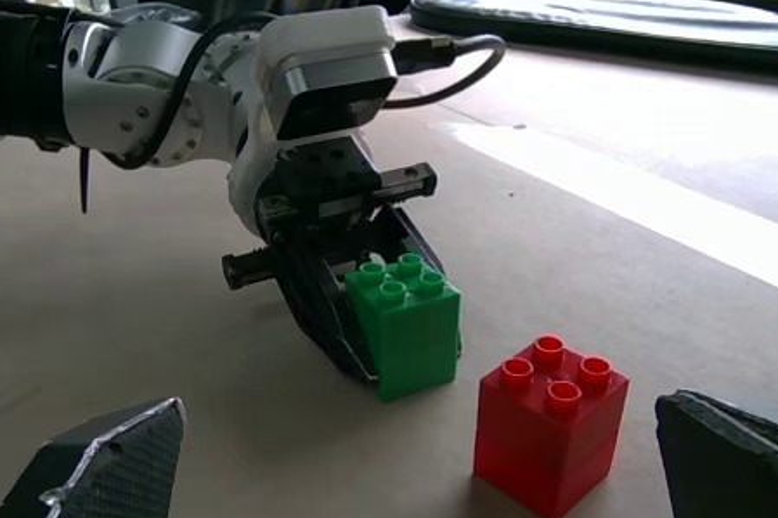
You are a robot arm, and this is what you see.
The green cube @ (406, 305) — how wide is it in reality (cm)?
roughly 3.4 centimetres

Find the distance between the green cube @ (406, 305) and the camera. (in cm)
Maybe 23.0 centimetres.

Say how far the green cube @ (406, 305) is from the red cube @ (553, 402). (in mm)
Best guess: 66 millimetres.

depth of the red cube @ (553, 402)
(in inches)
It's about 7.2 inches away.

